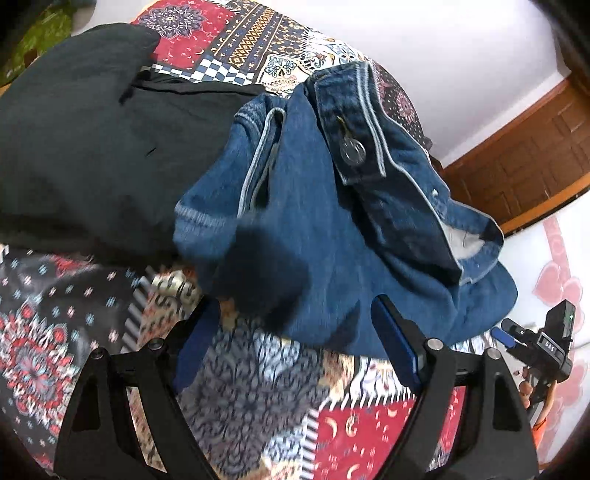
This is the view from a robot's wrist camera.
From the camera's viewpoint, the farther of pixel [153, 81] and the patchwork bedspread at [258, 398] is pixel [153, 81].
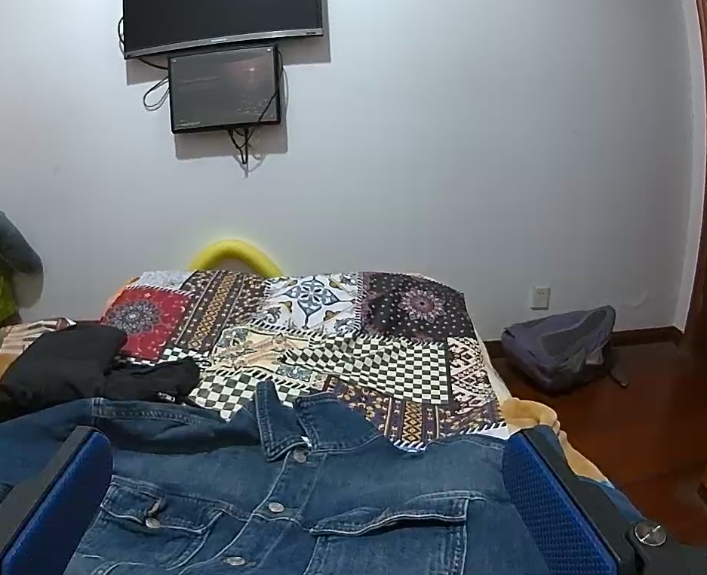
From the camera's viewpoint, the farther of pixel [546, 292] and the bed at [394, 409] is pixel [546, 292].
